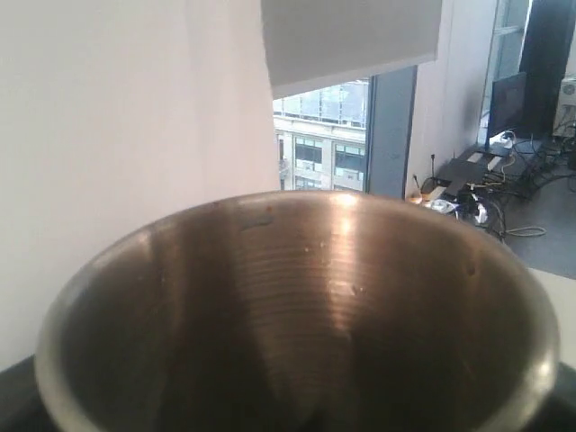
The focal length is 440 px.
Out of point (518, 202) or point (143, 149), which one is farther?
point (518, 202)

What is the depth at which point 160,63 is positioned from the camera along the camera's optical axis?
49.0cm

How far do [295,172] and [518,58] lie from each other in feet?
5.961

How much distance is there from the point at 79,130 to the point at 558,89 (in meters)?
3.730

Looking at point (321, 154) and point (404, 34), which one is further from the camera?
point (321, 154)

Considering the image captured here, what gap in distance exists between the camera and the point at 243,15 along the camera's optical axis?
0.570 m

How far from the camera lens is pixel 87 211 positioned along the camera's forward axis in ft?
1.499

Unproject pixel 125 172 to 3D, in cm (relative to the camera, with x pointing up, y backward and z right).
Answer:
(2.6, -48.3, -17.6)

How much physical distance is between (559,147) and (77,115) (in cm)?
363.0

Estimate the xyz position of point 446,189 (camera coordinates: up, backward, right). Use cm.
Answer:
(3.5, -236.0, 84.6)

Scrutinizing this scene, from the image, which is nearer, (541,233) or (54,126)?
(54,126)

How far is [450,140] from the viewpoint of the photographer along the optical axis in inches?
102.66

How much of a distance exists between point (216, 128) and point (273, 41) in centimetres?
59.7

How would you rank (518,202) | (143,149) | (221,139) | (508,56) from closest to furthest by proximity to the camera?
(143,149)
(221,139)
(518,202)
(508,56)

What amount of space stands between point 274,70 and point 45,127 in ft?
2.580

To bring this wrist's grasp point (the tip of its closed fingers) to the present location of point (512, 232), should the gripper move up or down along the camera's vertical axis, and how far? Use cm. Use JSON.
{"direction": "down", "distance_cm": 14.7}

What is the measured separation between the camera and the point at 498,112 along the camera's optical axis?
2978 millimetres

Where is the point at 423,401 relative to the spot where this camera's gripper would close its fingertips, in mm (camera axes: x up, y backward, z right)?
(-20, 7, 33)

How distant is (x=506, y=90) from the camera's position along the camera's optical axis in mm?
2934

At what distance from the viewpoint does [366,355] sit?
0.412 feet

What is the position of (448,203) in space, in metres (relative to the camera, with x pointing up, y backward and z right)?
(-0.039, -2.203, 0.799)

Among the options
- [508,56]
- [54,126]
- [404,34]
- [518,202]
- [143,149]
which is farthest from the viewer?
[508,56]

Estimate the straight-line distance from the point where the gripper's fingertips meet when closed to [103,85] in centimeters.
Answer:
39.7

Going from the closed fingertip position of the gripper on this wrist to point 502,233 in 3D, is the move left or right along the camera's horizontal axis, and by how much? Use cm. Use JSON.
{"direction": "right", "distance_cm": 101.4}

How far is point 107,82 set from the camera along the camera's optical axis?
0.445 meters

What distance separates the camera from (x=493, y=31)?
2.678m

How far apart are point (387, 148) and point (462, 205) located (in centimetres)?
45.4
